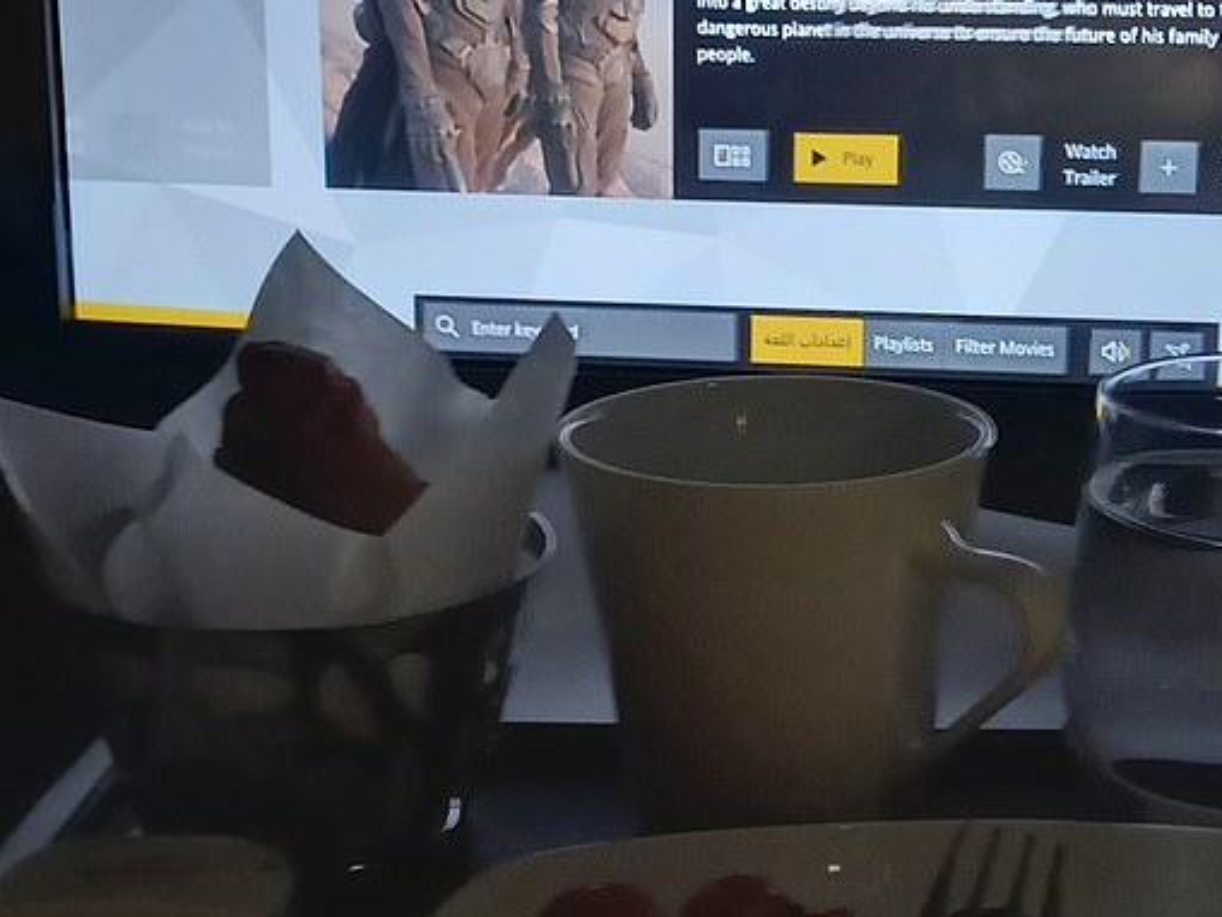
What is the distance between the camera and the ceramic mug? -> About 55.1 centimeters
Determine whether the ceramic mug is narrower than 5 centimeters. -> No
